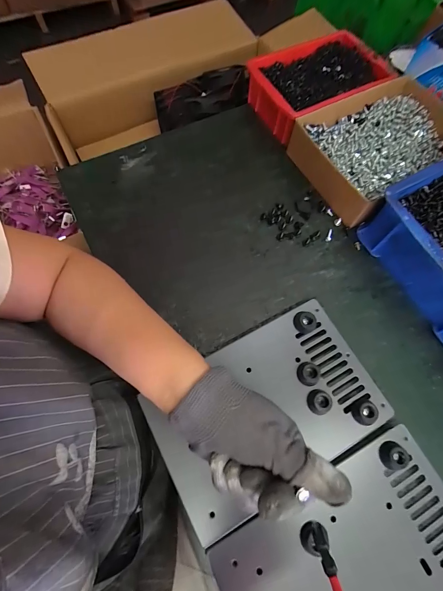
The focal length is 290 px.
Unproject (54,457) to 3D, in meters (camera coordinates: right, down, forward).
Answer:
(-0.121, 0.117, 0.209)

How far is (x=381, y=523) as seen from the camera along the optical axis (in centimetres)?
27.0

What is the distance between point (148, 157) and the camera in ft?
1.415

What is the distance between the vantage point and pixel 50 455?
20.8cm

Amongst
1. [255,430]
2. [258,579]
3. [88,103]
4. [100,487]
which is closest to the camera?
[255,430]

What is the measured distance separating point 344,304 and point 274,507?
10.04 inches

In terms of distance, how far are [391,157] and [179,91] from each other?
496mm

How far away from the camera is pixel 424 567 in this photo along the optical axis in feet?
0.848

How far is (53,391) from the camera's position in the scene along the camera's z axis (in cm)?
20.9

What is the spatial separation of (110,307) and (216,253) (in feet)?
0.540

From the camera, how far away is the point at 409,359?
1.108 feet

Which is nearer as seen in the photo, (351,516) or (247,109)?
(351,516)

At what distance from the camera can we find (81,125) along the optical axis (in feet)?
2.387

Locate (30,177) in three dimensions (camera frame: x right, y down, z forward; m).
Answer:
(-0.504, -0.311, 0.762)

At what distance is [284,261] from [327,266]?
5.6 cm

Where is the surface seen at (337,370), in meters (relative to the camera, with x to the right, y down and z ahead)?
(0.128, 0.083, 0.319)

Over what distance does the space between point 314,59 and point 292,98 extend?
102 mm

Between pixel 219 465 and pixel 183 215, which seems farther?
pixel 183 215

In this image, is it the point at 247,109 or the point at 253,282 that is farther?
the point at 247,109

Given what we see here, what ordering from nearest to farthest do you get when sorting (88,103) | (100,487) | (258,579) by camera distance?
1. (258,579)
2. (100,487)
3. (88,103)

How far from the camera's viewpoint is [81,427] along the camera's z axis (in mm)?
239

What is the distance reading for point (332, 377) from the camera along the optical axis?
0.317 m

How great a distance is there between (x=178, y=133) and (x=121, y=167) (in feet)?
0.348
